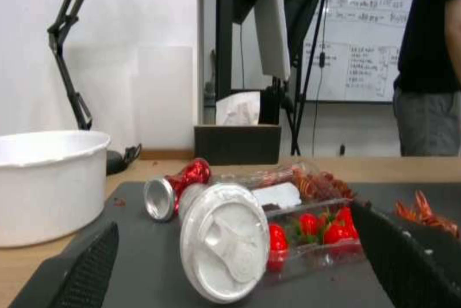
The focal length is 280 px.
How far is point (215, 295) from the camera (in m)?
0.270
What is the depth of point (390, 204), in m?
0.519
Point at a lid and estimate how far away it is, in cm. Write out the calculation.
Pixel: (225, 241)
Edges: (180, 243), (269, 243)
Apparent size = 269 - 180 = 89 px
Actual size: about 8.8 cm
Depth = focal length * actual size / apparent size = 280 * 8.8 / 89 = 27.7 cm
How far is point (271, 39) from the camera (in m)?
1.335
